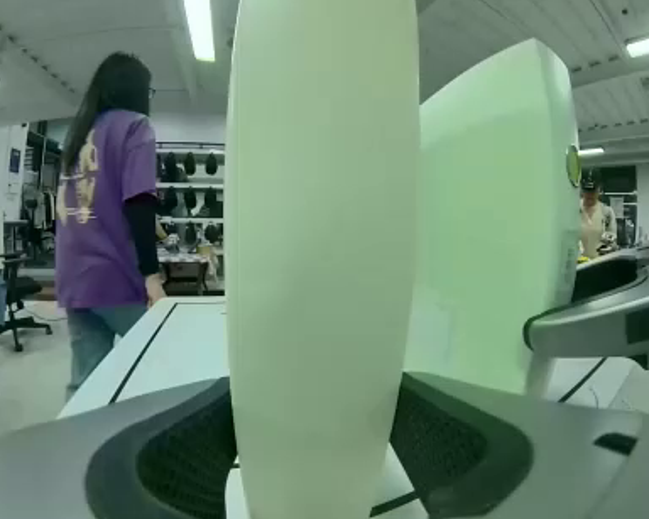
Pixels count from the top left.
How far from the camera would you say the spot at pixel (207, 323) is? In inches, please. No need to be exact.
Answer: 17in.
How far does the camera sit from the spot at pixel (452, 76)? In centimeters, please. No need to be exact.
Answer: 255cm.
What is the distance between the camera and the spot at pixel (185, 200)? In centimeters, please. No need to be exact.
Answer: 271cm.
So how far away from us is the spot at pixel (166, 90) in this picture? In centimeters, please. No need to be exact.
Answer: 277cm.
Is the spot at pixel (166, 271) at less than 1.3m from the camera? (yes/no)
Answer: No.
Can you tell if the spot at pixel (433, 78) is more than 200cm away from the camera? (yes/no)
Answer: Yes.
